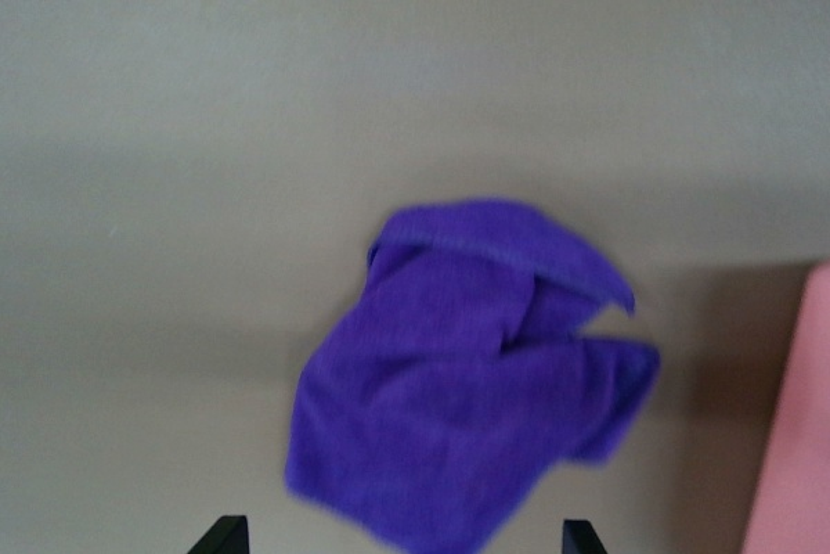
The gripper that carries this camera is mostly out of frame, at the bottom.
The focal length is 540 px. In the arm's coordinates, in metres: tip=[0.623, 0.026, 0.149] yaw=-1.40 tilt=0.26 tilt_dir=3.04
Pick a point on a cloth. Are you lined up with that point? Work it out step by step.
Cloth: at (457, 384)
Where the gripper would land: (438, 368)
Gap right in the picture ≈ 0.009 m
Gap up in the picture ≈ -0.010 m
Picture right, in the arm's axes = (cos(yaw), sin(yaw)) = (cos(-1.40), sin(-1.40)) = (0.170, -0.985)
Picture up, in the arm's axes = (-sin(yaw), cos(yaw)) = (0.985, 0.170)
Move = gap right × picture right + gap up × picture up = 0.009 × (0.170, -0.985) + (-0.010) × (0.985, 0.170) = (-0.008, -0.011) m
Goal = tip + move = (0.623, 0.026) + (-0.008, -0.011) = (0.615, 0.015) m
Length of the move = √((-0.008)² + (-0.011)²) = 0.014 m
Lined up (within 0.02 m)? 0.014 < 0.02, so yes
